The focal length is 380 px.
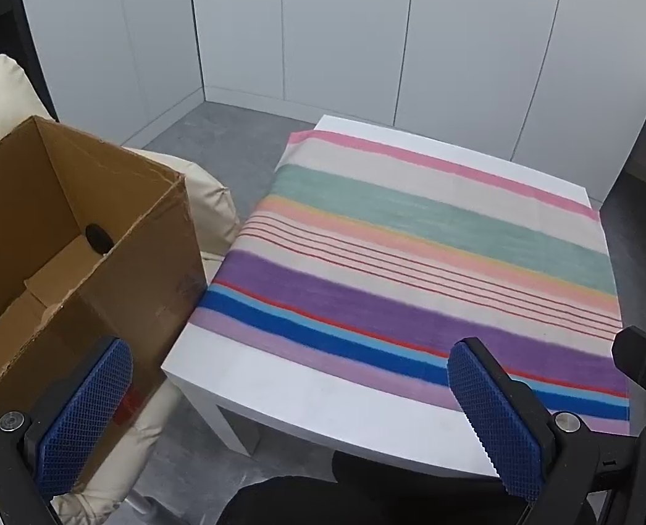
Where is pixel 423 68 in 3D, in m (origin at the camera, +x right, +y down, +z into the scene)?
(0.359, -0.653, 1.148)

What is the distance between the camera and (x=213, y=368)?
0.367m

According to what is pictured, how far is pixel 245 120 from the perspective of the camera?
1512mm

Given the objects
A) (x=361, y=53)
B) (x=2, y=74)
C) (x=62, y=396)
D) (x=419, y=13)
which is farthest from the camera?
(x=361, y=53)

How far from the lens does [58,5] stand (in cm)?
72.0

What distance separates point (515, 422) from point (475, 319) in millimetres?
375

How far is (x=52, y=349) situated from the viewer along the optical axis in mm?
209

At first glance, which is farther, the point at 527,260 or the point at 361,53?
the point at 361,53

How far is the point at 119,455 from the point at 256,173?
3.558 ft

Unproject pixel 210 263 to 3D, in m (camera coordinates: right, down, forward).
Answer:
(-0.156, 0.002, 0.511)

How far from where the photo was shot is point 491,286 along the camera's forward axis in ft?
1.481

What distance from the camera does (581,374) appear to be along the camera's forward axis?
0.371m

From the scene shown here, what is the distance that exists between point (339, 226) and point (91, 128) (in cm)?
108.7

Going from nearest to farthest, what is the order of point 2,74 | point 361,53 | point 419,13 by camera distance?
point 2,74, point 419,13, point 361,53

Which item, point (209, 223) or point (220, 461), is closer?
point (209, 223)

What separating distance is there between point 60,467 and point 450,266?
1.531 feet

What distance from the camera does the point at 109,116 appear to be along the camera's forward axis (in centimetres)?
113.3

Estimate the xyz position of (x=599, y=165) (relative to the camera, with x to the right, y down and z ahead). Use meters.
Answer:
(1.028, -0.325, 1.087)

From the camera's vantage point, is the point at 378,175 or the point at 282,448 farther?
the point at 282,448

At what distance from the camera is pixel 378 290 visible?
0.442 meters

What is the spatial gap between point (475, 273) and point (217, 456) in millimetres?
621

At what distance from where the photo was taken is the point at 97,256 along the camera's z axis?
19.12 inches

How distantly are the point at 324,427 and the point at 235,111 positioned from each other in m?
1.522
